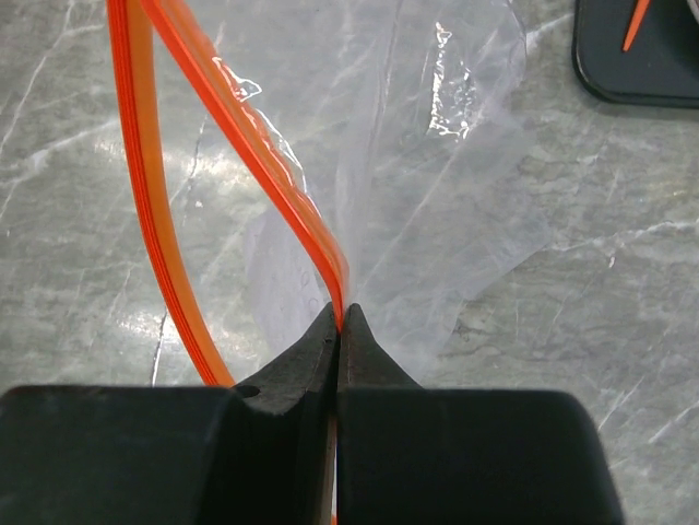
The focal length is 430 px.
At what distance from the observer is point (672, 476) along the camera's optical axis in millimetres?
358

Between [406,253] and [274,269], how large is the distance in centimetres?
10.2

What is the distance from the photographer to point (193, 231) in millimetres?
324

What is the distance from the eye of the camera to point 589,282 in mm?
344

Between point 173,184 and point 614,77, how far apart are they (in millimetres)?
348

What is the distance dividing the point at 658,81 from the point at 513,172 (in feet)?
0.441

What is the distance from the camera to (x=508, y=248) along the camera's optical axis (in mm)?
338

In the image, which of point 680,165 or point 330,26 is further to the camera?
point 680,165

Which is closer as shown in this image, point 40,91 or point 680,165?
point 40,91

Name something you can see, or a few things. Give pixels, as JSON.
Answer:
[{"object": "zipper", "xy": [268, 164]}, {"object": "clear zip-top bag", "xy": [437, 197]}]

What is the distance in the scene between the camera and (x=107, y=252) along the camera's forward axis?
1.055ft

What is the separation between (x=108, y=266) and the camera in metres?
0.322

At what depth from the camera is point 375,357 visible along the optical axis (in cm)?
9.6

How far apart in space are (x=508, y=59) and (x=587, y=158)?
0.099m

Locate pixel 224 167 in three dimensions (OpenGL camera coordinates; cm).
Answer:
(-10.0, 6.9, -32.3)

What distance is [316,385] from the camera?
8.0 cm

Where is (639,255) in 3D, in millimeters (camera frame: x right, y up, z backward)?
(228, 4, -345)
